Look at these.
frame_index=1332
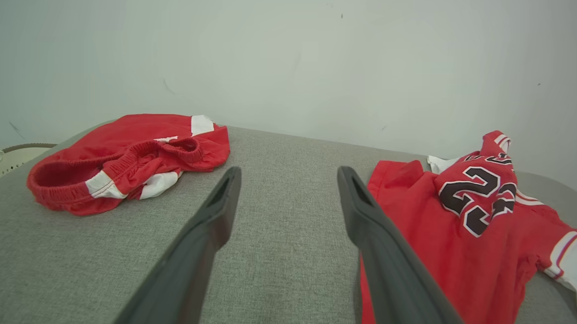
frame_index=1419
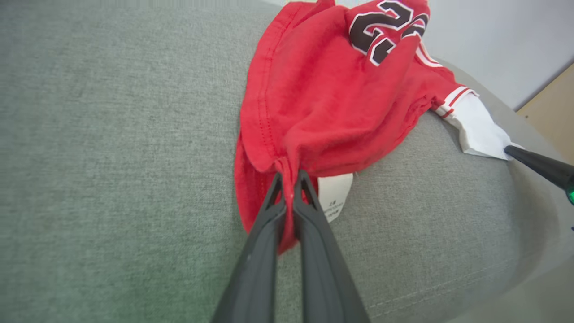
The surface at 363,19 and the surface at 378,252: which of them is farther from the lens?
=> The surface at 363,19
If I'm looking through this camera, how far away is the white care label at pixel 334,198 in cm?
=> 12.3 cm
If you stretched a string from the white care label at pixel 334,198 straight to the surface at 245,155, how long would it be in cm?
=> 5.6 cm
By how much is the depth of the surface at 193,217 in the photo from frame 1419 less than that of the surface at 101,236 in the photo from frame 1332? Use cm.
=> 10.7 cm
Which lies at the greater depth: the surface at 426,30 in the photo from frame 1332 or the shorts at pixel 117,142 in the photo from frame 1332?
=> The surface at 426,30 in the photo from frame 1332
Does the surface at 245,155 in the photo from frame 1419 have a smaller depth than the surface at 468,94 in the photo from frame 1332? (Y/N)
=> Y
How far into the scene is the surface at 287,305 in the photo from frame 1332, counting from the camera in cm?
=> 18.7 cm
